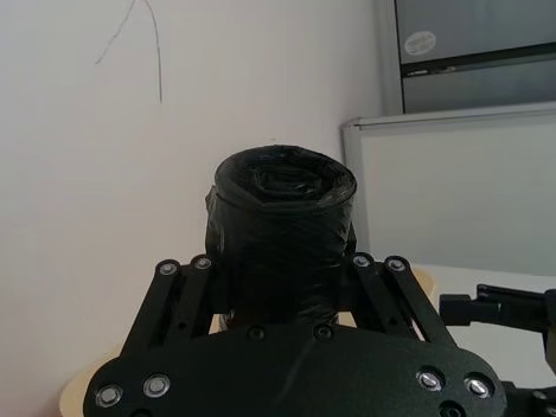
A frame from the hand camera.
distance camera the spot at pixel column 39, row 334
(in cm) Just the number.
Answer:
40.8
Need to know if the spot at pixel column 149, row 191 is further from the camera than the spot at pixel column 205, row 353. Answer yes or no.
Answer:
yes
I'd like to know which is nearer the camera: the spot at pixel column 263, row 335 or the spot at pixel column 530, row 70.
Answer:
spot at pixel column 263, row 335
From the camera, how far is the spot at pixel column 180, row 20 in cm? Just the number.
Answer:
49.0
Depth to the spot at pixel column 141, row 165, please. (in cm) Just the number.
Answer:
46.8
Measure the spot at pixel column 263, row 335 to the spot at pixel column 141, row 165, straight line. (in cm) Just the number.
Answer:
36.9
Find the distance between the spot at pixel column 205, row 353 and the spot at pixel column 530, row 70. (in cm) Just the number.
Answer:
99.8
